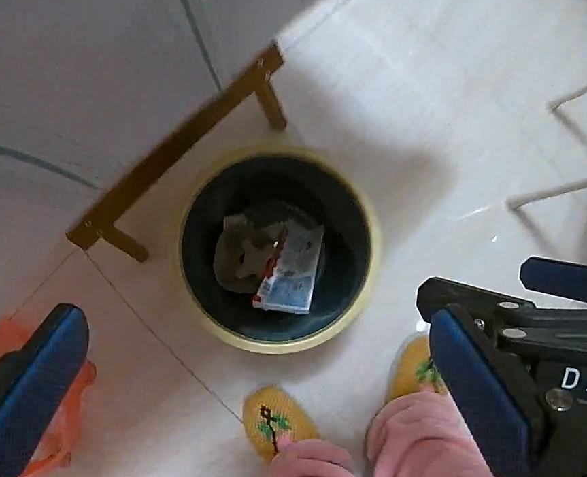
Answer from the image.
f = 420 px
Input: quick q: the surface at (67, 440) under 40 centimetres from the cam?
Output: No.
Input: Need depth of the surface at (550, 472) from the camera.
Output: Approx. 5.3 centimetres.
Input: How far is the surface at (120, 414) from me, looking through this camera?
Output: Approx. 68.1 centimetres.
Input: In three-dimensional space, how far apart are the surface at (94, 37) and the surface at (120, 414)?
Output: Approx. 73.8 centimetres.
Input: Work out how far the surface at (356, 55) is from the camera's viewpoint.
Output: Approx. 75.0 centimetres.
